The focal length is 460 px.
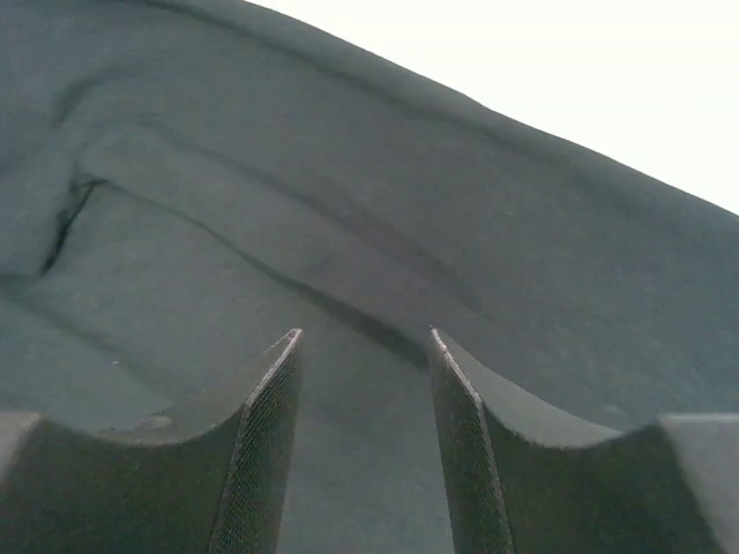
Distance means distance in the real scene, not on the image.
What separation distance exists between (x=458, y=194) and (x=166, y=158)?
0.17 metres

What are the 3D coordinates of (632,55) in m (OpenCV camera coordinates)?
(0.129, -0.112, 0.221)

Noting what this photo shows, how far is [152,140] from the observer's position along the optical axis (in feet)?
0.85

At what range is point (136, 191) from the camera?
0.861 feet

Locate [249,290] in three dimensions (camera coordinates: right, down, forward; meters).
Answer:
(-0.068, 0.005, 0.258)

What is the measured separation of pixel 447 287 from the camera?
0.24m

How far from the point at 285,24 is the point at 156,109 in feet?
0.29

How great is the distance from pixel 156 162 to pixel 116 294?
0.08 meters

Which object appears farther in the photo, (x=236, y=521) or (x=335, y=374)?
(x=335, y=374)

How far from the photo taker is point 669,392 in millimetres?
231

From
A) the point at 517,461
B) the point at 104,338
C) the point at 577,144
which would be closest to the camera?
the point at 517,461

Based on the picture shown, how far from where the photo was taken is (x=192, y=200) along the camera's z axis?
25.8 cm

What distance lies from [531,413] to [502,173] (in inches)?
6.94

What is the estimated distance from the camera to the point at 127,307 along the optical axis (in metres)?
0.27

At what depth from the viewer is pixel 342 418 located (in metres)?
0.26

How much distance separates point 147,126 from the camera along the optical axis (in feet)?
0.85

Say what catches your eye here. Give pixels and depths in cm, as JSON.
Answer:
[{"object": "black cloth", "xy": [345, 230], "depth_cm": 24.7}]

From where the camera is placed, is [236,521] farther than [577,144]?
No
